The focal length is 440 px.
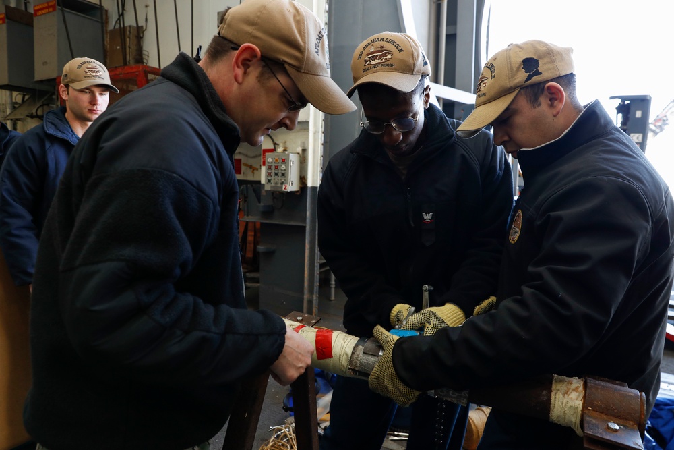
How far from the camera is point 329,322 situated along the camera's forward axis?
398 centimetres

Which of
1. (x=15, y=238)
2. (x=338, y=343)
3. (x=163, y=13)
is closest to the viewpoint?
(x=338, y=343)

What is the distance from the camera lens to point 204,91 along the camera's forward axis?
84 centimetres

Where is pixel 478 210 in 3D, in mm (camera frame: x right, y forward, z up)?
(481, 1492, 51)

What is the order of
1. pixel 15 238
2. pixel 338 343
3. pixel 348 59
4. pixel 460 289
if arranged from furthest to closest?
pixel 348 59
pixel 15 238
pixel 460 289
pixel 338 343

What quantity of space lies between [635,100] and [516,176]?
1166 mm

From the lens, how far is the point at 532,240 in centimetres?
108

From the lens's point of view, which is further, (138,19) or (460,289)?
(138,19)

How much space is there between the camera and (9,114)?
20.7 feet

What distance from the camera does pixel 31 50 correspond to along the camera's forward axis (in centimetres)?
575

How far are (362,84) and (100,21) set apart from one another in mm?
5530

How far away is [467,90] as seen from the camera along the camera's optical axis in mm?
4113

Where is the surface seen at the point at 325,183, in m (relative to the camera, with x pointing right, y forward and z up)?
(-0.04, 1.65, 0.15)

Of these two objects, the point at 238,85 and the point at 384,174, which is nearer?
the point at 238,85

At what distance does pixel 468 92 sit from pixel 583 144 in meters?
3.16

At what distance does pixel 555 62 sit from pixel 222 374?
108 centimetres

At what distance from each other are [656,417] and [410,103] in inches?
84.7

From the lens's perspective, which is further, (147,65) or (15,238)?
(147,65)

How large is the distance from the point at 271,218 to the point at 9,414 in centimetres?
251

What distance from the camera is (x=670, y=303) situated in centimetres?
410

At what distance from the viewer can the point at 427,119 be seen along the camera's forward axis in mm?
1528

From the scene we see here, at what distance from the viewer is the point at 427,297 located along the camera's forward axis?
147 cm

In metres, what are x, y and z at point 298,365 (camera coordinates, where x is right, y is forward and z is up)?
(-0.08, 0.92, -0.29)
